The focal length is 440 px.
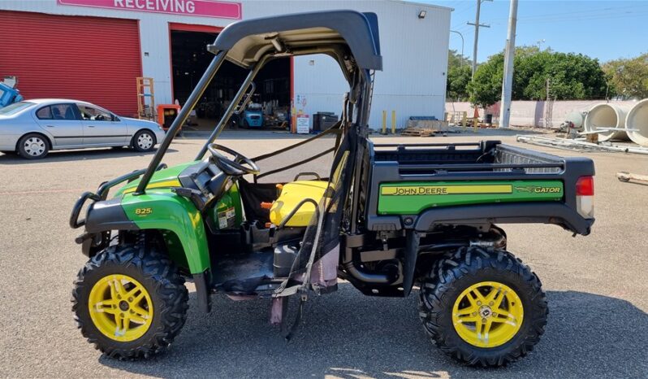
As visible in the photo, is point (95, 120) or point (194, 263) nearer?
point (194, 263)

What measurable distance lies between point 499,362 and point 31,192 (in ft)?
25.8

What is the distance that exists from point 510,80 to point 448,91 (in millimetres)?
27303

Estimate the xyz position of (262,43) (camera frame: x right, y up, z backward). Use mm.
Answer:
(-463, 1101, -3357)

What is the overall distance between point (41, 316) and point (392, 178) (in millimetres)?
3000

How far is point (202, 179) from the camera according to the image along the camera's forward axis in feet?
10.6

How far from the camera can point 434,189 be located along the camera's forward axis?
2.95 meters

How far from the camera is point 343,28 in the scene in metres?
2.70

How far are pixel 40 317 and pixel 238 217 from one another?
1.74 metres

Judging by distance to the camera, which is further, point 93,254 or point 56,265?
point 56,265

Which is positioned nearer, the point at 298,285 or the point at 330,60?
the point at 298,285

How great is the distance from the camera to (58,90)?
20.6 m

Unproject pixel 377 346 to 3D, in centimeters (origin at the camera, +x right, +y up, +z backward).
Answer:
(39, -114, -325)

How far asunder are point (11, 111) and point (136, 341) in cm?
1108

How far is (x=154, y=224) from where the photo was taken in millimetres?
2891

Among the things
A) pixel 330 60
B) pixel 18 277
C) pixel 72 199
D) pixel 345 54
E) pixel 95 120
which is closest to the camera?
pixel 345 54

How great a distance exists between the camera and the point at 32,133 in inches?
437

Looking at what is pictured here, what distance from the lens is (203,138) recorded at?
1969 cm

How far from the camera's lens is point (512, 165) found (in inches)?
114

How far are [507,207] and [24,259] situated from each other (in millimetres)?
4772

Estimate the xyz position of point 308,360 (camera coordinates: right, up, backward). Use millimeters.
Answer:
(-103, -1174, -3053)

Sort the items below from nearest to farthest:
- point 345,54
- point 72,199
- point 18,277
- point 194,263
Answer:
1. point 194,263
2. point 345,54
3. point 18,277
4. point 72,199

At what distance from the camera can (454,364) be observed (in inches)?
119
